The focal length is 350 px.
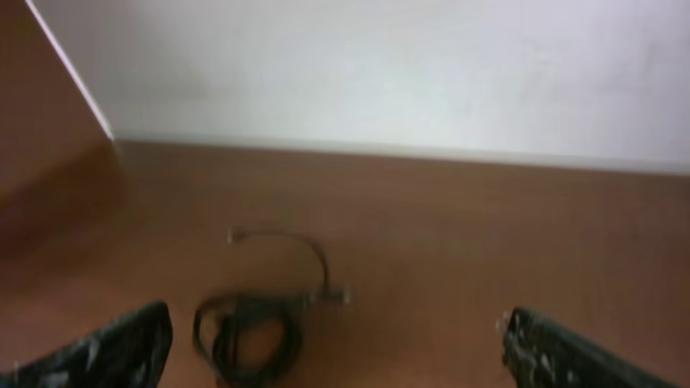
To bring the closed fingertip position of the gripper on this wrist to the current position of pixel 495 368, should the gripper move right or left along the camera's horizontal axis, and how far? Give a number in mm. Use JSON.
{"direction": "right", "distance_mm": 147}

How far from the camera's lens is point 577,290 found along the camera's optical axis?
386 millimetres

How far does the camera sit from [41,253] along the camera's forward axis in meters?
0.587

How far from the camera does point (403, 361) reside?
350mm

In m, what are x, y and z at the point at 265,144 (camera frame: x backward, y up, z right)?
(-0.808, 0.111, -0.176)

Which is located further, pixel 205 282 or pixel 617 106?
pixel 617 106

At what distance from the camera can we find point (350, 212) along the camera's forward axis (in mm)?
558

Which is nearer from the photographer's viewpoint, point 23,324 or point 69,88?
point 23,324

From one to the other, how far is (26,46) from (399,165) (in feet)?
2.983

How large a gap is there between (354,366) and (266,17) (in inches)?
23.12

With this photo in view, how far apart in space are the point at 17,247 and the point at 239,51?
53.7cm

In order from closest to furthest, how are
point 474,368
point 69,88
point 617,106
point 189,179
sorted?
1. point 474,368
2. point 617,106
3. point 189,179
4. point 69,88

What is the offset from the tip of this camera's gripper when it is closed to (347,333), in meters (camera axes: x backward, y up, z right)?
(-0.290, -0.120, 0.007)

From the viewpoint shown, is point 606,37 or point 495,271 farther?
point 606,37

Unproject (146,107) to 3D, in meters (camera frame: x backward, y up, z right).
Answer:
(-0.892, 0.220, -0.503)

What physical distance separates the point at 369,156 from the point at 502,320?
0.402 metres

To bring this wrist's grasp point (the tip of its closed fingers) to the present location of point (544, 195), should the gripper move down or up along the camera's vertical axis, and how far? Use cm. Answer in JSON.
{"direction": "up", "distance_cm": 3.1}

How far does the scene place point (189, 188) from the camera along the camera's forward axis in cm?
69.5

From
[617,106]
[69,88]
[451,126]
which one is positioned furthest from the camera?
[69,88]

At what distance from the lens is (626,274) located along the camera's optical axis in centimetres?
39.3

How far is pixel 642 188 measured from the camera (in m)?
0.508

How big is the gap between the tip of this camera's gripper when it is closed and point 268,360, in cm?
32.2

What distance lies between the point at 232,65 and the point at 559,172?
25.31 inches

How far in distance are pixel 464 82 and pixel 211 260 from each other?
19.10 inches

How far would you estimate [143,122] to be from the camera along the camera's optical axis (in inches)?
36.75

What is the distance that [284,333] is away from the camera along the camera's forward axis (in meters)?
0.396

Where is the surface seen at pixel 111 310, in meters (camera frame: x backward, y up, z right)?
(-0.460, -0.157, -0.306)
